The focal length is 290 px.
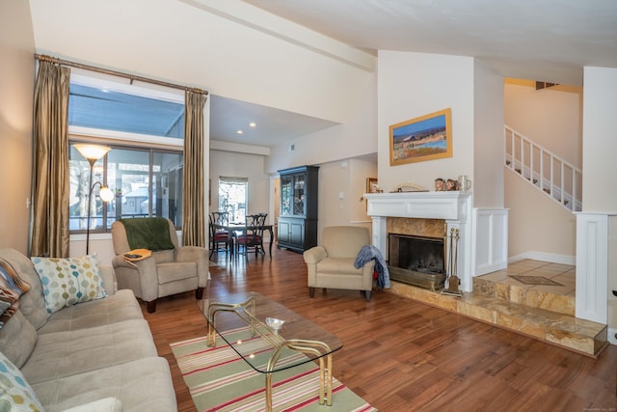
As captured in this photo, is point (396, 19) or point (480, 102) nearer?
point (396, 19)

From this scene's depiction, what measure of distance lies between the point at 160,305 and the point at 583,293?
14.6ft

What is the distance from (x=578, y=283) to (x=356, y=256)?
2298 millimetres

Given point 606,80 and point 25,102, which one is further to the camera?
point 25,102

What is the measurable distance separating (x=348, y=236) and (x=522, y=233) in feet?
9.90

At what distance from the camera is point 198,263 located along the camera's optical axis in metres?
3.65

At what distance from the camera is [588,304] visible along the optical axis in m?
2.66

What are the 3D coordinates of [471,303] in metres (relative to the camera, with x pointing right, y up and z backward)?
(1.80, -1.07, -3.17)

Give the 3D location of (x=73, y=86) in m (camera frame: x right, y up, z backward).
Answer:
(-3.11, 1.58, -3.81)

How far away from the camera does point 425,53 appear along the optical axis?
4031 mm

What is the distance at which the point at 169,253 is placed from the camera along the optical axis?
12.9 ft

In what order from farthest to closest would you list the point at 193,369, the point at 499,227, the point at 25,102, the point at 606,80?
the point at 499,227
the point at 25,102
the point at 606,80
the point at 193,369

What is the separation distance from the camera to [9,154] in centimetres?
264

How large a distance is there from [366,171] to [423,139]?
2.50 metres

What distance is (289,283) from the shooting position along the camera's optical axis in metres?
4.42

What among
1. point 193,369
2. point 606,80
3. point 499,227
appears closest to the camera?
point 193,369

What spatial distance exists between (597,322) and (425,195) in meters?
1.98

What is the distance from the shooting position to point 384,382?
196 cm

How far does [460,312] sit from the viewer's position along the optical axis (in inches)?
128

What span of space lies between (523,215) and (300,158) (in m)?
4.95

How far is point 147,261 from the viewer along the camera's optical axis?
10.5 ft

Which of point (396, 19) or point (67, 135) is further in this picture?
point (67, 135)

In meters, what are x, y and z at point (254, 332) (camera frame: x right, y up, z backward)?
(-0.39, -0.91, -2.07)
